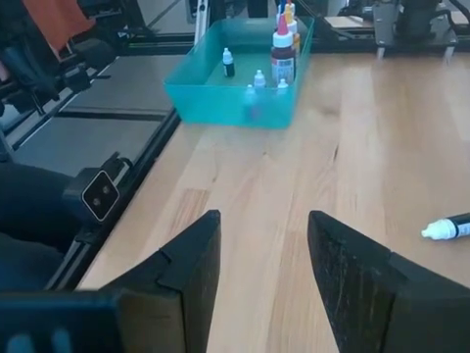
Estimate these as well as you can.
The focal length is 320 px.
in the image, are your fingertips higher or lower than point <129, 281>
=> The fingertips are higher in the image.
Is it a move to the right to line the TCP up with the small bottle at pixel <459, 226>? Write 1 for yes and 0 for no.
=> 1
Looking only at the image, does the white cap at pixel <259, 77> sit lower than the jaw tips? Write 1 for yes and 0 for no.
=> 0.
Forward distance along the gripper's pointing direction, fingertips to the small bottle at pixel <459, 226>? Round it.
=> Looks like 15 cm.
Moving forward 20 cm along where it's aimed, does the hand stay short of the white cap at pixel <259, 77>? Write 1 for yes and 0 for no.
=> 1
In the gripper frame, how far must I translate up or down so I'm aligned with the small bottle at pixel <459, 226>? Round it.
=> It's 9 cm down.
